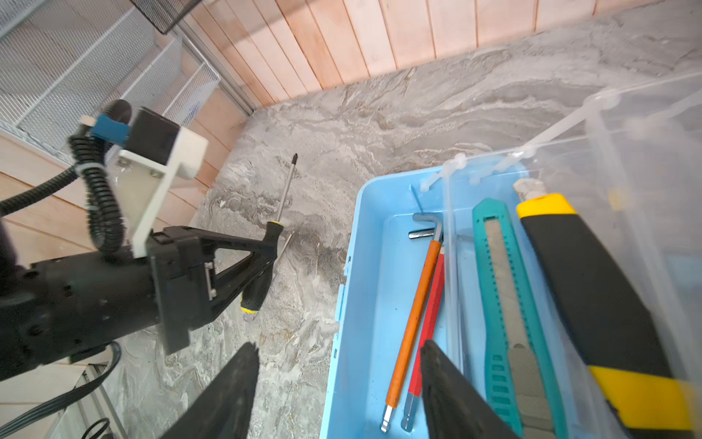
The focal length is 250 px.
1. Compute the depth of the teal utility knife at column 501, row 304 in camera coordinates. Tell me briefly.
Estimated at 16 cm.
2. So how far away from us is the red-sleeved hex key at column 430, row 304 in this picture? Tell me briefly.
About 24 cm.
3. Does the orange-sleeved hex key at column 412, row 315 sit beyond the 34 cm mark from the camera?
No
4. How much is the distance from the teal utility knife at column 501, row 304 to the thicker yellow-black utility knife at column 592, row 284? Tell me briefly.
5 cm or so.
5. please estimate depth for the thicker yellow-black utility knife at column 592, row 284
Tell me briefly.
14 cm.
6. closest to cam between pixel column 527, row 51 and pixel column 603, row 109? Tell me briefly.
Closer: pixel column 603, row 109
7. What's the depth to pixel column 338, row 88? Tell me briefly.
56 cm, roughly.
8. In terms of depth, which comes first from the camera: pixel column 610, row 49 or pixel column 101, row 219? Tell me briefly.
Should be pixel column 101, row 219.
